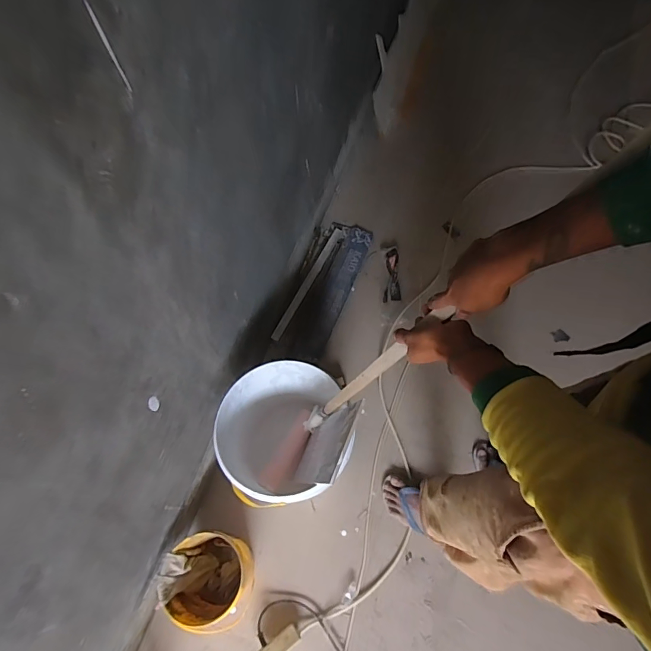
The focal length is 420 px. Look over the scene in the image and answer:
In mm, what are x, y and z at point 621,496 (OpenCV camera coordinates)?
(178, 102, 237)

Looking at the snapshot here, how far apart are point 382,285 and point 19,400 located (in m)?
1.13

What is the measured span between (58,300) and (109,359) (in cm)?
14.3

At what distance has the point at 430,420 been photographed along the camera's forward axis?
1225 mm

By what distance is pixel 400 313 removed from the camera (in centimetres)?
139.7

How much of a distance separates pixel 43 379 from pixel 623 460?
2.035ft

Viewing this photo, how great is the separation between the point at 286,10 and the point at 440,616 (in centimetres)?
160.0

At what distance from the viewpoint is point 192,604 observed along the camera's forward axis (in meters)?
1.04

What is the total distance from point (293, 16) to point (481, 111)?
1.17 meters

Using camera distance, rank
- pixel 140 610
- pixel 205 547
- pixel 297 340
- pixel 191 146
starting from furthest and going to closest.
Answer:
pixel 297 340 → pixel 205 547 → pixel 140 610 → pixel 191 146

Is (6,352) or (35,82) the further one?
(6,352)

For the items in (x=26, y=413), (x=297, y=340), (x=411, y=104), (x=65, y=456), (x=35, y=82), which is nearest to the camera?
(x=35, y=82)

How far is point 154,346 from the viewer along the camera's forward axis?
0.74 meters

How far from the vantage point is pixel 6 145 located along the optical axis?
42.3 centimetres

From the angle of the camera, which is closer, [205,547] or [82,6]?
[82,6]

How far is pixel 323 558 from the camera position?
110.7 centimetres

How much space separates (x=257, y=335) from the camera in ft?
4.47

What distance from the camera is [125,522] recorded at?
0.81 m

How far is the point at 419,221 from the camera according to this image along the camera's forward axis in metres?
1.79

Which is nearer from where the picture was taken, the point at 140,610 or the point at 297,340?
the point at 140,610

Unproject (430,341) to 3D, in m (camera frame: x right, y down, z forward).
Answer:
(0.137, 0.020, 0.528)

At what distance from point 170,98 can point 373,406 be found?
931 mm

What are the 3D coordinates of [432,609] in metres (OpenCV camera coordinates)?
(0.278, 0.732, 1.044)
